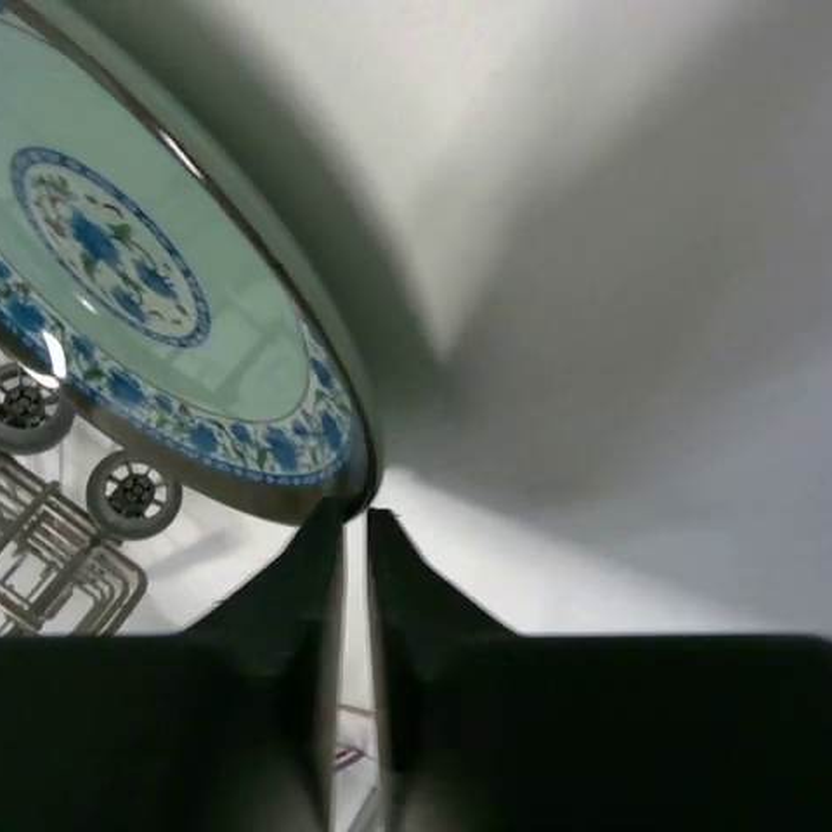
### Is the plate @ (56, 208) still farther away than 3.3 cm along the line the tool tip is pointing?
yes

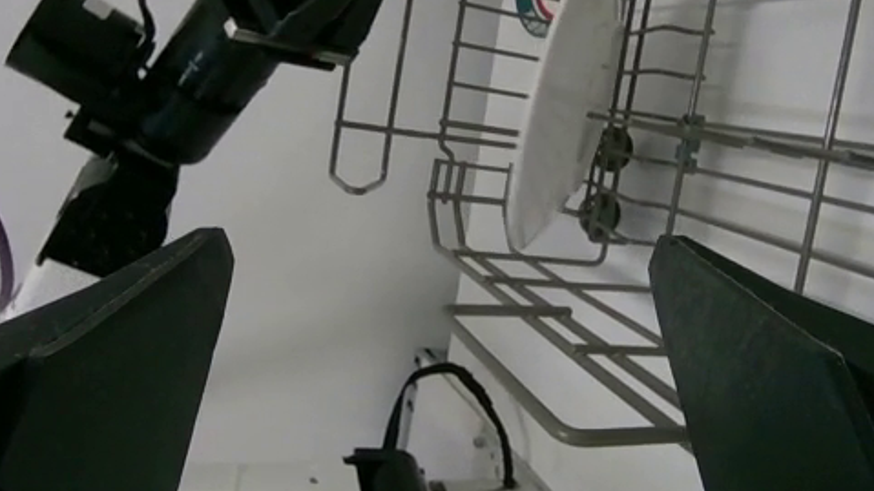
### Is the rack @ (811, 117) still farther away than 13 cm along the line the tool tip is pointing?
yes

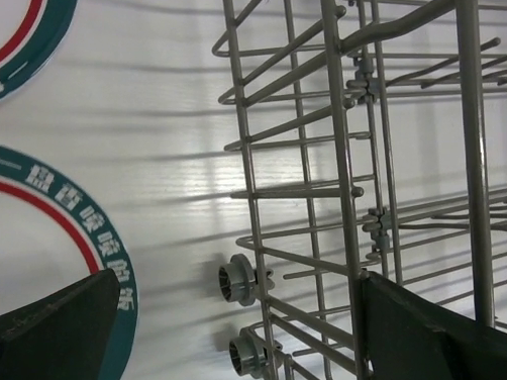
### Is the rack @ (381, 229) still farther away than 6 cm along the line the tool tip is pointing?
yes

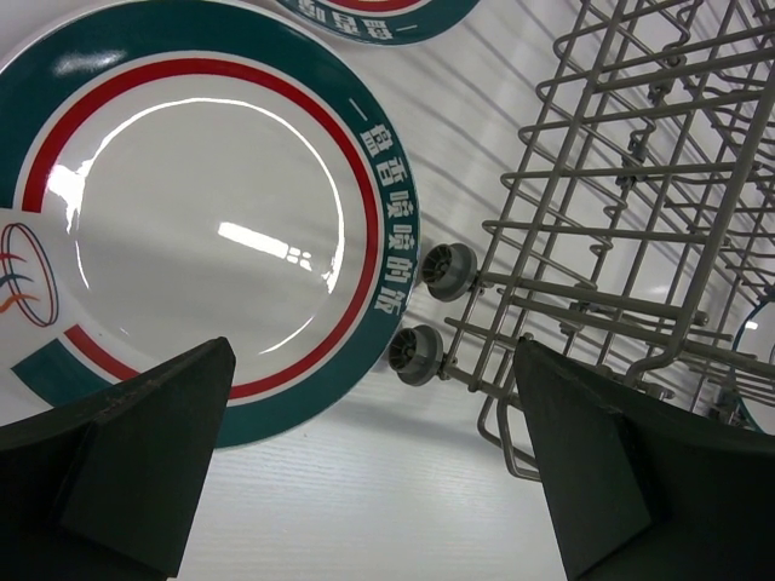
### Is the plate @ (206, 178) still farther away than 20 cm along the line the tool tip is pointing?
no

